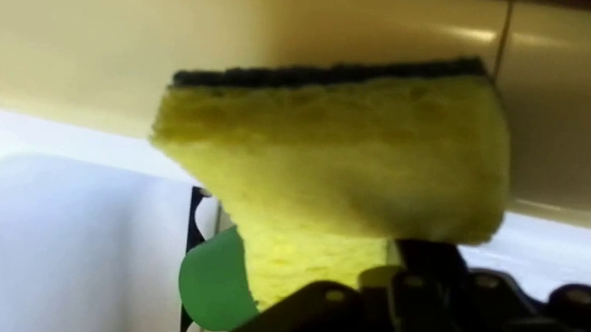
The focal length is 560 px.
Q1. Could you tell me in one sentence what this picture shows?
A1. A yellow sponge with a dark scouring layer is held up close by a black gripper, with a green object and white and cream surfaces behind it.

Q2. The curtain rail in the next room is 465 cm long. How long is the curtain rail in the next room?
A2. The curtain rail is 465 cm long.

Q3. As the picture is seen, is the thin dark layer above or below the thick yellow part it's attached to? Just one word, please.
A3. Above

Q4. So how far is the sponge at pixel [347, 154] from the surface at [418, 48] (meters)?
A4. 0.04 meters

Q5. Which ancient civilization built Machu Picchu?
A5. The Inca

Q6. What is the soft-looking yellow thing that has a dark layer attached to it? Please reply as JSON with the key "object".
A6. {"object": "sponge"}

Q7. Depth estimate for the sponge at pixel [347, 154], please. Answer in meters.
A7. 0.14 meters

